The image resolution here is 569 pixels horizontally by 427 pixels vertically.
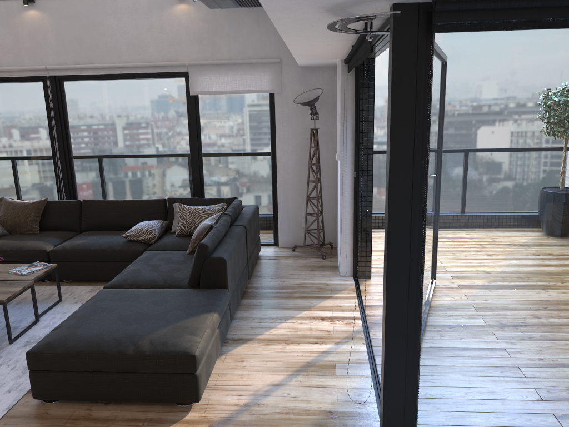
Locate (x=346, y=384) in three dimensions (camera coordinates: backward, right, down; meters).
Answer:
(-3.02, 0.38, 1.00)

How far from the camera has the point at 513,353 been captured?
2.24 meters

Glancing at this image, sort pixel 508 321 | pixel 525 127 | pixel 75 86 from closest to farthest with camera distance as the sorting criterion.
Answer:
pixel 525 127 < pixel 508 321 < pixel 75 86

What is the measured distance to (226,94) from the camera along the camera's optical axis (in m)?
5.51

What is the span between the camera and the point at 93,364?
2.78 m

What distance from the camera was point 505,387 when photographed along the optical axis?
2285 mm

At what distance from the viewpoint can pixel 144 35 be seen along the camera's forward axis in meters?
5.44

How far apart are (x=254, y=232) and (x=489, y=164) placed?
334 cm

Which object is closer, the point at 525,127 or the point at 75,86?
the point at 525,127

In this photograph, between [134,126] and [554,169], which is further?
[134,126]

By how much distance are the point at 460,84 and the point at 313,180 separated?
352 centimetres

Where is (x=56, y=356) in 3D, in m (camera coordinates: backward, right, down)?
(-2.79, -1.29, 0.77)

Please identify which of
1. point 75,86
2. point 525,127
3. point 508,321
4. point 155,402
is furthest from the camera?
point 75,86

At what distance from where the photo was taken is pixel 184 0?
533 centimetres

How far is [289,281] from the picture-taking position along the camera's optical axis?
4.79 m

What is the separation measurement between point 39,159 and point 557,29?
5.70m

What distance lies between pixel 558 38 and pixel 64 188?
5502 mm

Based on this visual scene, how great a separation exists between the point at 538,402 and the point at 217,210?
11.4 feet

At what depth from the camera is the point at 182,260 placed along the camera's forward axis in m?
4.28

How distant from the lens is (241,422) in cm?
269

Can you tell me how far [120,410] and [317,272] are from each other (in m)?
2.58

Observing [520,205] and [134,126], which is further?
[134,126]

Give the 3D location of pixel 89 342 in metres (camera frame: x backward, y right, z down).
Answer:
(-2.85, -1.13, 0.70)
